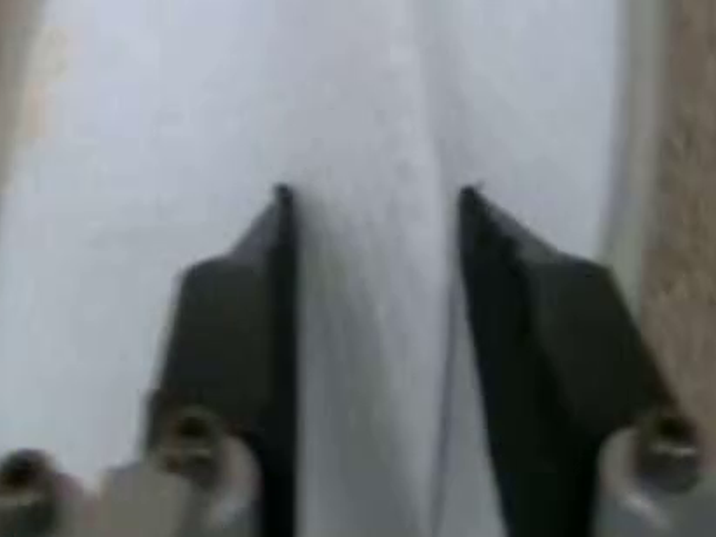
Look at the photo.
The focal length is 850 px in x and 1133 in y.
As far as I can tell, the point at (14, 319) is 155 mm from the camera.
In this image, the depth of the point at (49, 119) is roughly 155 mm.
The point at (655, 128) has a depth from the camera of 141 mm.
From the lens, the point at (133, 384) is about 142 mm away.
